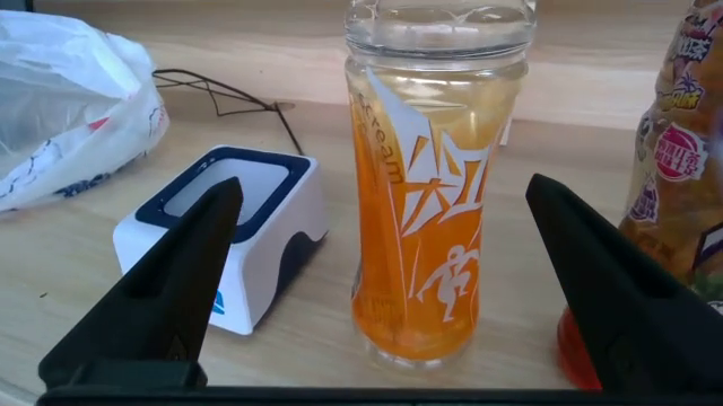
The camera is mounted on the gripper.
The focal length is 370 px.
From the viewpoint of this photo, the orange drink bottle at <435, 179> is 120 mm away.
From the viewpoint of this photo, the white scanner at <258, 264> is 203 mm away.
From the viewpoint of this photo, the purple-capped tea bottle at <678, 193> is 126 mm away.
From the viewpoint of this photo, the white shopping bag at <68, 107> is 500 mm away.
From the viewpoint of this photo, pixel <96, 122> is 363 mm away.
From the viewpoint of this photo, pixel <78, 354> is 63 mm away.
